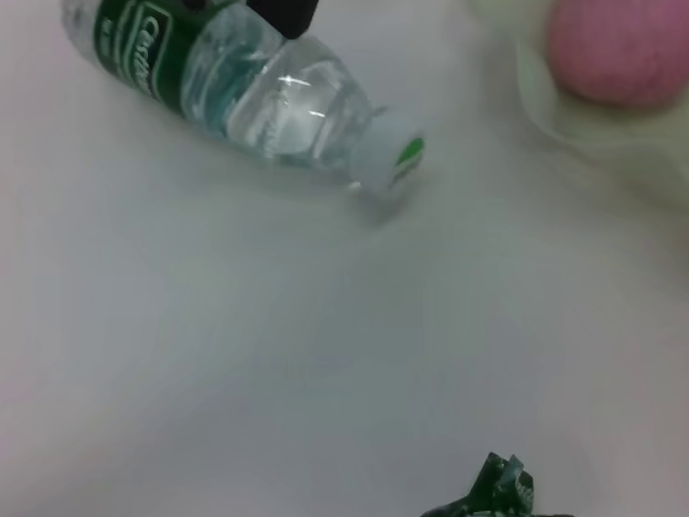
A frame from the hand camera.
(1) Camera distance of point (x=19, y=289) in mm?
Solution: 310
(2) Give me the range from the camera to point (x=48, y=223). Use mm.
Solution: 326
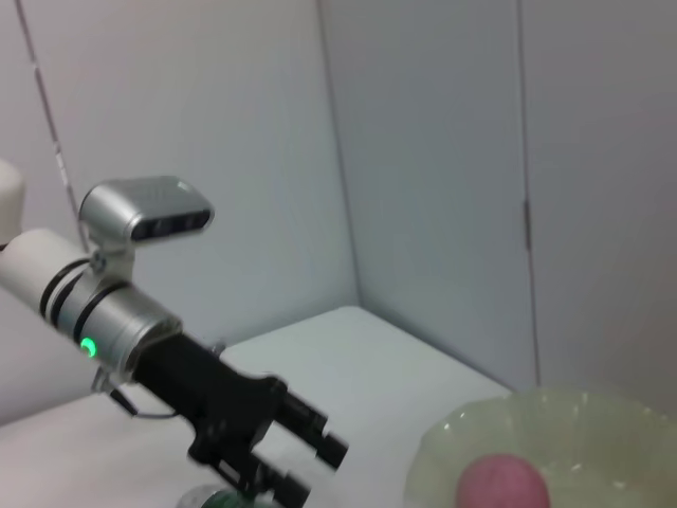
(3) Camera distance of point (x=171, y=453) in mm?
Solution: 653
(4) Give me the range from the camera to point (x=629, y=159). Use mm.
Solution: 467
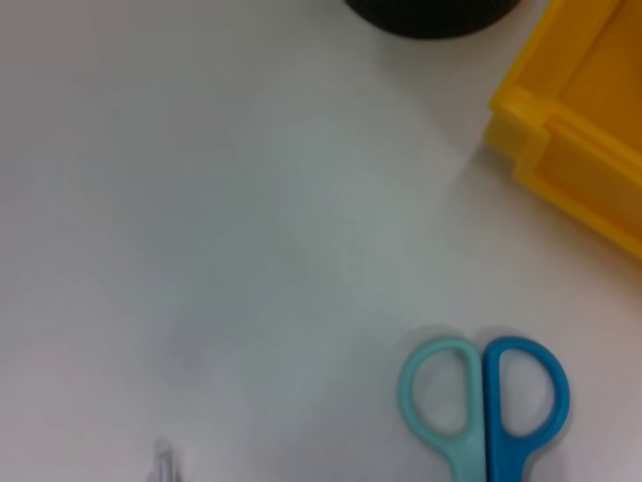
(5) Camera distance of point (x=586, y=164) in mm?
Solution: 155
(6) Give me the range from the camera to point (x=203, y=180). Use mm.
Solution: 210
